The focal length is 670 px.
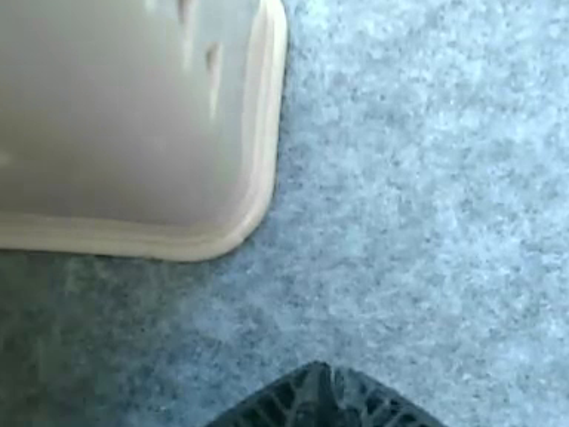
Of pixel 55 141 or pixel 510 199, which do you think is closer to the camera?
pixel 55 141

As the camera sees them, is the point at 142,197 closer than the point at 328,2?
Yes

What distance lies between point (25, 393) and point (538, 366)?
0.363 feet

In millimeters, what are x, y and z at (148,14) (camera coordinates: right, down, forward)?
(-16, -24, 86)

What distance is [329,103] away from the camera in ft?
0.527

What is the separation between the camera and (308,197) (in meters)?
0.155

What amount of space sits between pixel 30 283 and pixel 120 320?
0.073 ft

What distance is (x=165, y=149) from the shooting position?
0.109m

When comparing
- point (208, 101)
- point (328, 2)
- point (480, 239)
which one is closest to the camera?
point (208, 101)

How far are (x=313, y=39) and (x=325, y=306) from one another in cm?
6.5

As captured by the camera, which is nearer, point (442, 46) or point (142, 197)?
point (142, 197)

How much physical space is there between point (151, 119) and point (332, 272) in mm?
63

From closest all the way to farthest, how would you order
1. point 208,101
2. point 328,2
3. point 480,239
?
point 208,101, point 480,239, point 328,2

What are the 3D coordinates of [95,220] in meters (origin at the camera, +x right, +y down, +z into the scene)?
(-0.040, 0.002, 0.151)

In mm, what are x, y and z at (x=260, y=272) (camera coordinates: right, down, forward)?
(-5, 13, 151)

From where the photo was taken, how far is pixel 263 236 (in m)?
0.154

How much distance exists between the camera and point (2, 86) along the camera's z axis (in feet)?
0.259

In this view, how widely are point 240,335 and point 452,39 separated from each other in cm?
8.6

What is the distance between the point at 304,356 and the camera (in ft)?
0.475

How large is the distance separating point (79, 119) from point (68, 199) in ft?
0.143

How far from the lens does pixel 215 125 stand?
124mm

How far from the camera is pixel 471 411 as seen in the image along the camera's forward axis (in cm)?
13.7

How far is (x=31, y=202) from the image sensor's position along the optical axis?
0.450 feet
